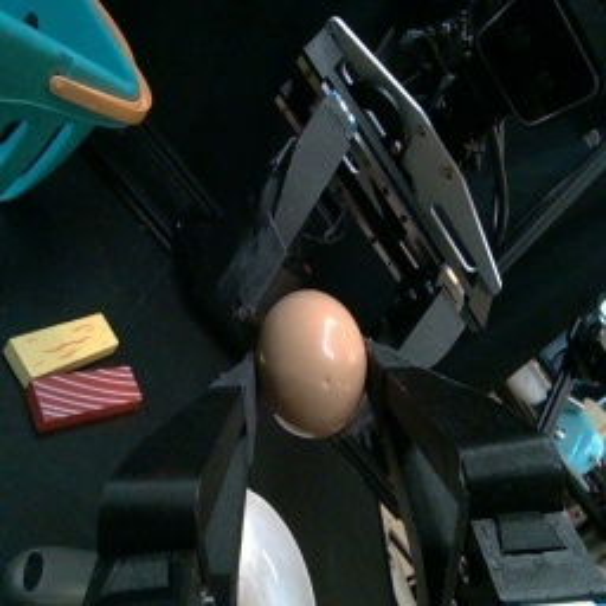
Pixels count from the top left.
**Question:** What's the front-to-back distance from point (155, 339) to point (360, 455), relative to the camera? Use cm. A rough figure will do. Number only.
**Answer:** 20

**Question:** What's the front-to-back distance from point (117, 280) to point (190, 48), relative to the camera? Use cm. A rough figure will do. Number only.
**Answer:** 17

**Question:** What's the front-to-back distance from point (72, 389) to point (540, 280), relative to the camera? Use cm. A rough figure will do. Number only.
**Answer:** 34

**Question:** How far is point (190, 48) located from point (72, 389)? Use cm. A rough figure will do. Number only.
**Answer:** 44

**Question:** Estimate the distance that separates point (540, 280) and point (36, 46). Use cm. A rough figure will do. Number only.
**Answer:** 67

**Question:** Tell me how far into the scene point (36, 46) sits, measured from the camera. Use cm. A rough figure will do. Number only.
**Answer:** 21

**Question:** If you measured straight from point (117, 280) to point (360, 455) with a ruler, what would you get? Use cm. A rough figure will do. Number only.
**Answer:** 39

